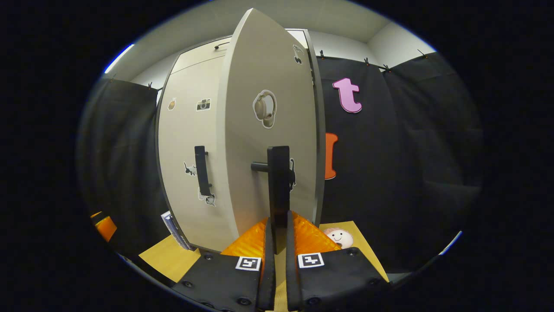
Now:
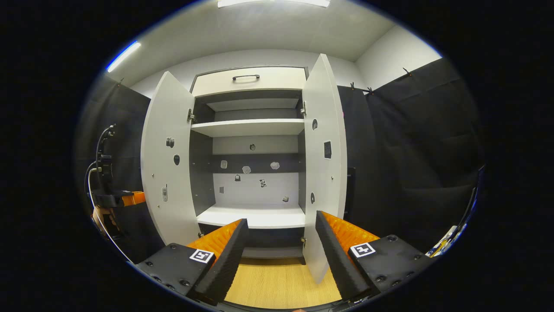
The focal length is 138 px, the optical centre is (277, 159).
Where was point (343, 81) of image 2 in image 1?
[357, 57]
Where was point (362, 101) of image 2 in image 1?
[379, 78]
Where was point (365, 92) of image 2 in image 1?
[381, 69]
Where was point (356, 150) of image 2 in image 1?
[373, 131]
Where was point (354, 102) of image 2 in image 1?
[369, 78]
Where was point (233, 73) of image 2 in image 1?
[215, 43]
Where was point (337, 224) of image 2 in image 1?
on the gripper
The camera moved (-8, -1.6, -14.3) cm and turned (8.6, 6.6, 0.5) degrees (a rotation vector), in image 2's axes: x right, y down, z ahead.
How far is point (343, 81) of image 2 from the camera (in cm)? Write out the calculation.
Match in image 1: (357, 57)
Lens distortion: too large to triangulate
Depth ≈ 140.0 cm
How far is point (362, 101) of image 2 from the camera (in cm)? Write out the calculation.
Match in image 1: (379, 78)
Lens distortion: too large to triangulate
Depth ≈ 102.5 cm
